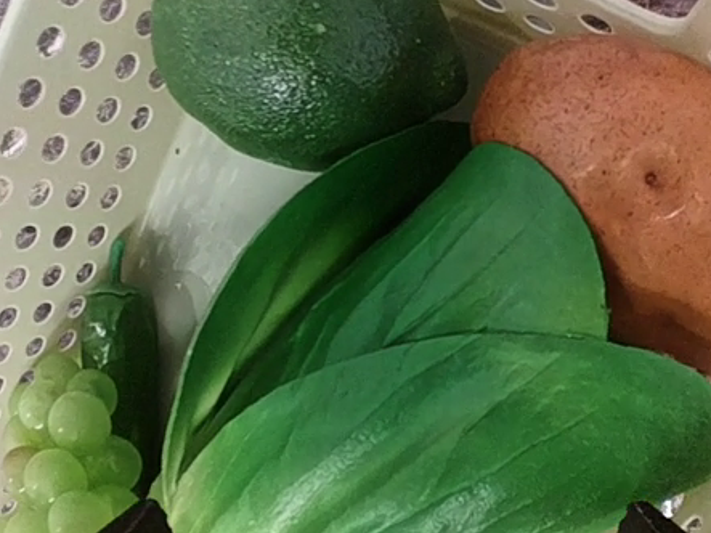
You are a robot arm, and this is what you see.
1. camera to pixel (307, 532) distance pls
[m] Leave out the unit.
0.110
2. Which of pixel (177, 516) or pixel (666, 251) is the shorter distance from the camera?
pixel (666, 251)
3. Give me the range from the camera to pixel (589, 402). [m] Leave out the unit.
0.092
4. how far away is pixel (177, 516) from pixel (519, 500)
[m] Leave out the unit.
0.084
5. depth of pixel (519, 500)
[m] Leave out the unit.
0.095
